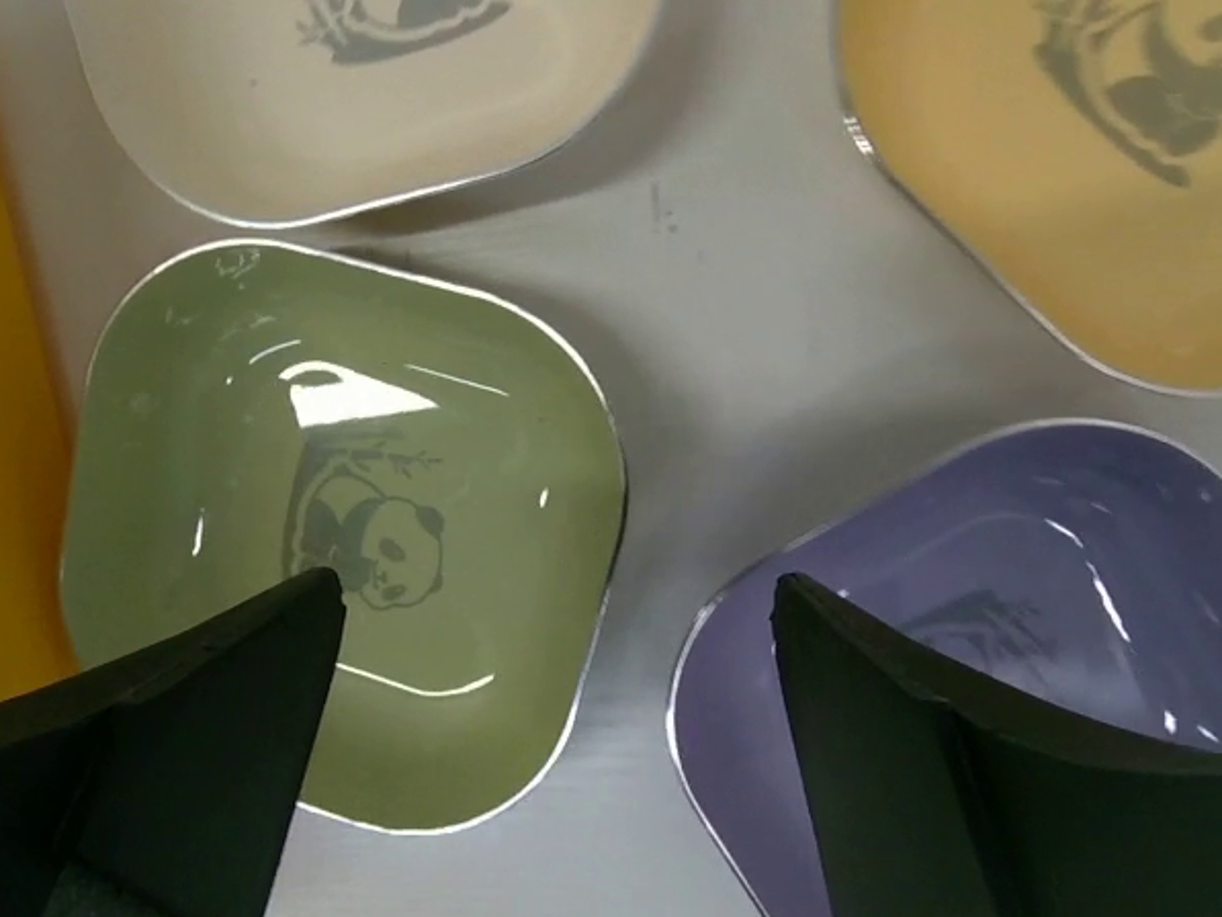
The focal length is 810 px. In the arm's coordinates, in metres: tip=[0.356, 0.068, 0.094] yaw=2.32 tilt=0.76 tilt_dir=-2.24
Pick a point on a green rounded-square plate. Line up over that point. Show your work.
Green rounded-square plate: pixel (295, 408)
Going straight down, the gripper lands at: (599, 529)
Gap right in the image: about -0.090 m
Gap up in the image: about 0.031 m
Image right, in the arm's axes = (cos(yaw), sin(yaw)) = (cos(2.32), sin(2.32)) = (-0.681, 0.732)
Image up, in the arm's axes = (-sin(yaw), cos(yaw)) = (-0.732, -0.681)
Move = gap right * image right + gap up * image up = -0.090 * (-0.681, 0.732) + 0.031 * (-0.732, -0.681) = (0.039, -0.087) m
New position = tip + move = (0.356, 0.068) + (0.039, -0.087) = (0.395, -0.019) m
Length of the move = sqrt(0.039^2 + (-0.087)^2) = 0.095 m
Lined up before moving (within 0.02 m)? 0.095 >= 0.02, so no
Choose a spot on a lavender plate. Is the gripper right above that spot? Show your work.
Lavender plate: pixel (1051, 557)
Going straight down, the gripper lands at: (599, 529)
Gap right in the image: about 0.118 m
Gap up in the image: about -0.008 m
Image right, in the arm's axes = (cos(yaw), sin(yaw)) = (cos(2.32), sin(2.32)) = (-0.681, 0.732)
Image up, in the arm's axes = (-sin(yaw), cos(yaw)) = (-0.732, -0.681)
Move = gap right * image right + gap up * image up = 0.118 * (-0.681, 0.732) + (-0.008) * (-0.732, -0.681) = (-0.075, 0.092) m
New position = tip + move = (0.356, 0.068) + (-0.075, 0.092) = (0.281, 0.160) m
Length of the move = sqrt((-0.075)^2 + 0.092^2) = 0.119 m
Lined up (within 0.02 m)? 0.119 >= 0.02, so no
